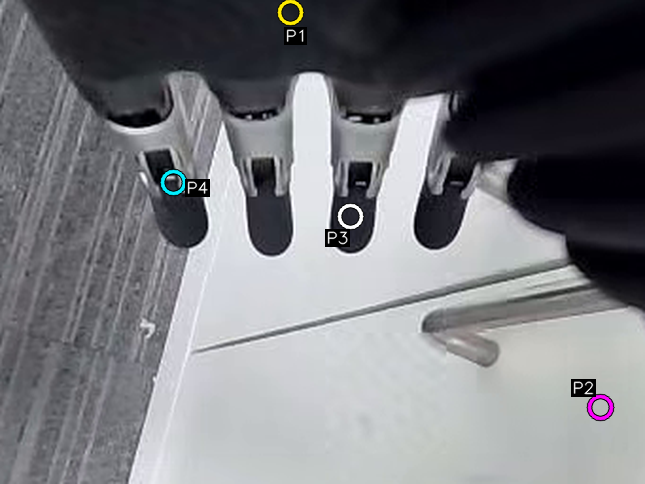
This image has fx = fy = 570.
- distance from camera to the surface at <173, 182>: 14.3 cm
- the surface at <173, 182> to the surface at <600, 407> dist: 11.8 cm
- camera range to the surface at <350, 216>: 15.6 cm
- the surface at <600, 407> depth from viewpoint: 13.5 cm
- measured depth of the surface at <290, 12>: 7.3 cm
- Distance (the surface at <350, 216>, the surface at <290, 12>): 8.6 cm
